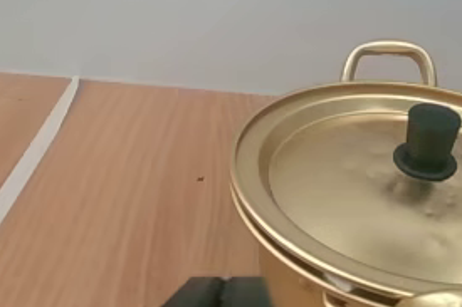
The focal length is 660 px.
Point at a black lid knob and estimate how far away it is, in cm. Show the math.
Pixel: (425, 155)
Endpoints: (423, 178), (431, 103)
Apparent size = sqrt((431 - 423)^2 + (178 - 103)^2) = 75 px
Physical size: about 3.2 cm
Distance = focal length * physical size / apparent size = 660 * 3.2 / 75 = 28.2 cm
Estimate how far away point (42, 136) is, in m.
0.422
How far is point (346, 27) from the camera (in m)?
0.473
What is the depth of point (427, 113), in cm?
27.4
